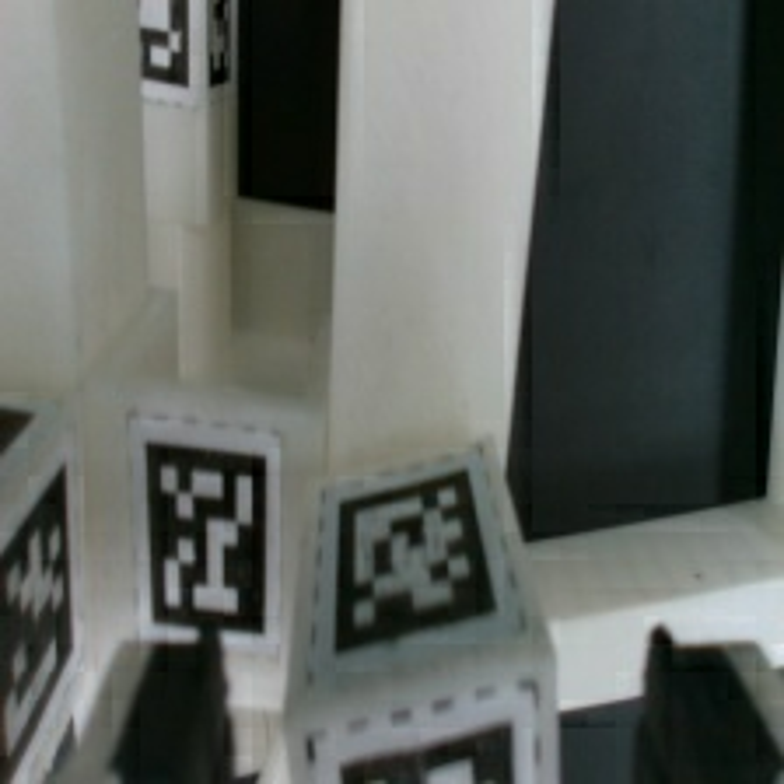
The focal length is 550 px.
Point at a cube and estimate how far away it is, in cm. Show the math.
Position in the image: (421, 652)
Opposite edges: (302, 614), (537, 614)
Size in pixels = 537 - 302 = 235 px
True size ≈ 2.9 cm
Depth = focal length * true size / size in pixels = 550 * 2.9 / 235 = 6.8 cm
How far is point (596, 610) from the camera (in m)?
0.18
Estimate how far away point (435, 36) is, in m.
0.08
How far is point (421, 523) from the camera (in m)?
0.08
